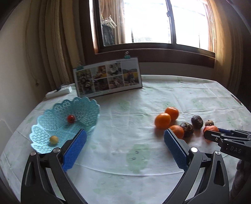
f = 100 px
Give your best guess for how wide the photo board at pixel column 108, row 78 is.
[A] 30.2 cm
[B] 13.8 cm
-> [B]
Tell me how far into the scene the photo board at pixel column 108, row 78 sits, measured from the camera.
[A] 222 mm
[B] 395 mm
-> [B]
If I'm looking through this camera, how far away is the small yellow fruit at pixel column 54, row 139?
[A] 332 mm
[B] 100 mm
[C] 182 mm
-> [C]
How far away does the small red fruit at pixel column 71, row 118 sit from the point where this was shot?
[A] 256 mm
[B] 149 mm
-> [A]
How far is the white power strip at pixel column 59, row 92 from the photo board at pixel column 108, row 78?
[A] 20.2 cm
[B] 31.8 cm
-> [B]
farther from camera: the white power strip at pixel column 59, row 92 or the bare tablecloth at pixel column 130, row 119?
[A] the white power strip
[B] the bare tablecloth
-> [A]
